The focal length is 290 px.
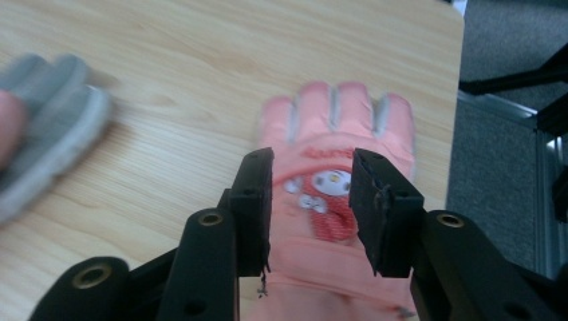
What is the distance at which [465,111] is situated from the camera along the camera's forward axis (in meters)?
1.06

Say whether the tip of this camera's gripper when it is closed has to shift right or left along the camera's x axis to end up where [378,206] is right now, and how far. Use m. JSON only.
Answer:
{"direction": "right", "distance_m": 0.017}

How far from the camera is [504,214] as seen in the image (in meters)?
0.90

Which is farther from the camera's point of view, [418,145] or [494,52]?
[494,52]

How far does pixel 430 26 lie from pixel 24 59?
36.4cm

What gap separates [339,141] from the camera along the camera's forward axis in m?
0.18

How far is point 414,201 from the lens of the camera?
73 mm

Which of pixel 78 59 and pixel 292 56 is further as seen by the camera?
pixel 292 56

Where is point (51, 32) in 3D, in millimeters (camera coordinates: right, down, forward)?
(-203, -112, 253)

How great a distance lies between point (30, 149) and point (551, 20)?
1.96 m

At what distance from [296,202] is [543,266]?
3.402 feet

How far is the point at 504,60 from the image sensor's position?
1.20 metres

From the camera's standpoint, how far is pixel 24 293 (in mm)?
165

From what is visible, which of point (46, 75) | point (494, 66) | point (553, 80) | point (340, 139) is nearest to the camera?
point (340, 139)

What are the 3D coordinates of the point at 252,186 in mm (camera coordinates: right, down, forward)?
(-8, 7, 79)

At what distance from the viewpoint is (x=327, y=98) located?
208 millimetres

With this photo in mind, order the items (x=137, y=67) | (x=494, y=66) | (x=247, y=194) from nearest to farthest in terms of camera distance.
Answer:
1. (x=247, y=194)
2. (x=137, y=67)
3. (x=494, y=66)

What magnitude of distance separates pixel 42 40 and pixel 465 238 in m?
0.33

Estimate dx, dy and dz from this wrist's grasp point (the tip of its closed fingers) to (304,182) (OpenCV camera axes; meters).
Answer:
(0.004, 0.007, 0.063)

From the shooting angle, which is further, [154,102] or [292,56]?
[292,56]

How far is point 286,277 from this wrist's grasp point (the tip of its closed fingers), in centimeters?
5.9

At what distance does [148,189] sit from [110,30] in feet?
0.54

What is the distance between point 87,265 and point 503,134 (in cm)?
128.2

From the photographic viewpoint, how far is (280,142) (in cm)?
19.1

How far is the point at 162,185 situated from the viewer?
0.662 feet

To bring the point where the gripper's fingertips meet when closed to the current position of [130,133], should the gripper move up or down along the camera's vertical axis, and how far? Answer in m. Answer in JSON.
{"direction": "up", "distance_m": 0.027}

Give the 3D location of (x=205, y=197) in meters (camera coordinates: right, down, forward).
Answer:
(-0.054, 0.026, 0.201)
